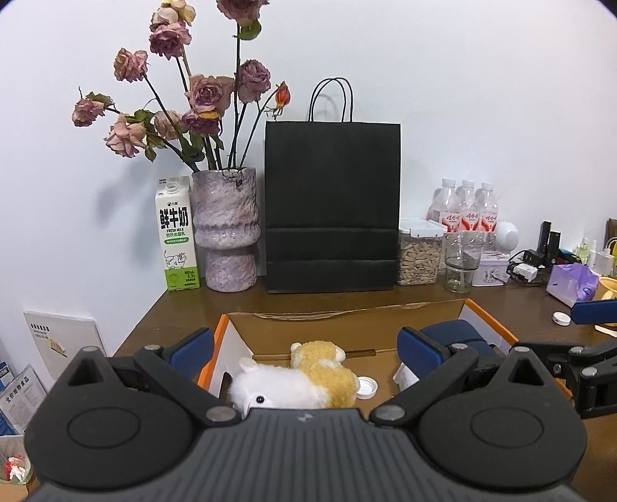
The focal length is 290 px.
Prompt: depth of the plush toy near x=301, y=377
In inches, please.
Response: ~9.7 in

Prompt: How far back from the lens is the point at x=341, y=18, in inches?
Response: ~19.5 in

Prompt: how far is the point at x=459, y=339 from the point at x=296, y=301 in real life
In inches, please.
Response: ~13.0 in

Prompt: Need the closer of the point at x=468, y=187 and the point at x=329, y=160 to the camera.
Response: the point at x=329, y=160

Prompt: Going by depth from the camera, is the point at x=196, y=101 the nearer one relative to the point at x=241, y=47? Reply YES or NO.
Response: YES

